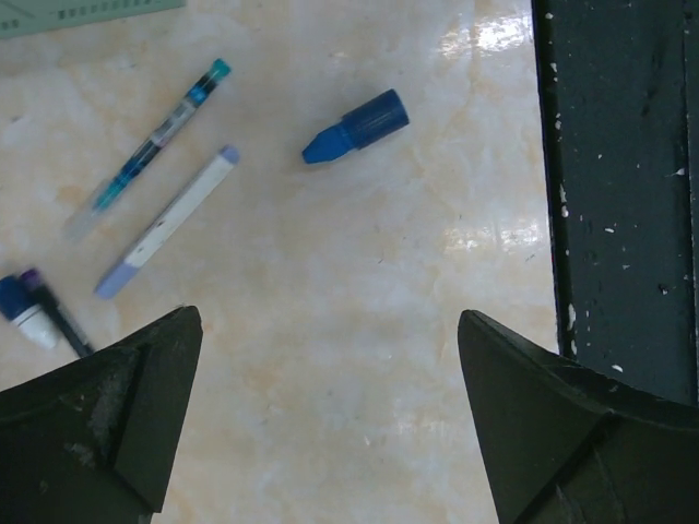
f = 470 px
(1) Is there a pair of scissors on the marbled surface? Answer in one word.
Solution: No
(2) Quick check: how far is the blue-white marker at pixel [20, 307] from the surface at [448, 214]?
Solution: 10.3in
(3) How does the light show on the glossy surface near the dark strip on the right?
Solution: As bright, shiny reflections
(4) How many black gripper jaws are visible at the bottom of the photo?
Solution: There are two black gripper jaws.
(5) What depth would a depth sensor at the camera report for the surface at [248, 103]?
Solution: 10.4in
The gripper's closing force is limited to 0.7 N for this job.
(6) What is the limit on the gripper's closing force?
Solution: 0.7 N
